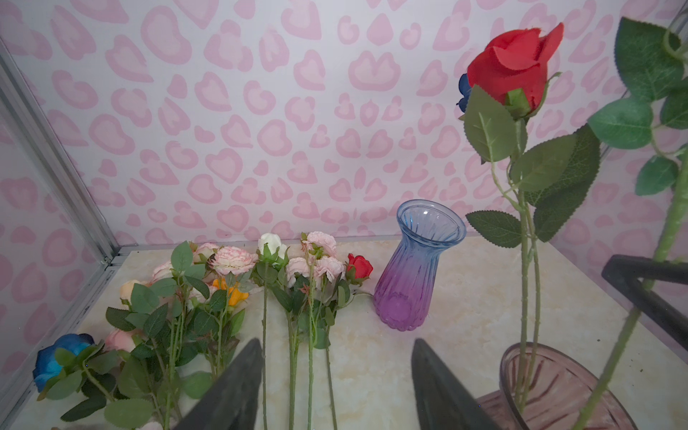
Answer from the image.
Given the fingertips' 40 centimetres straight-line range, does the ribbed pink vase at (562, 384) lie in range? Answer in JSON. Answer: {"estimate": true}
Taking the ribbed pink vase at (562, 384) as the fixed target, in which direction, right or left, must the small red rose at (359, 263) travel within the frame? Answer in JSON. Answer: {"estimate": "right"}
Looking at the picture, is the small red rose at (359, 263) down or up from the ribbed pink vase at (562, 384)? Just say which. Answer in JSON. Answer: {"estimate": "up"}
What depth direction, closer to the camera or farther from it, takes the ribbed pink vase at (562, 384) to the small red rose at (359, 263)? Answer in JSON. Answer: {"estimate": "farther"}
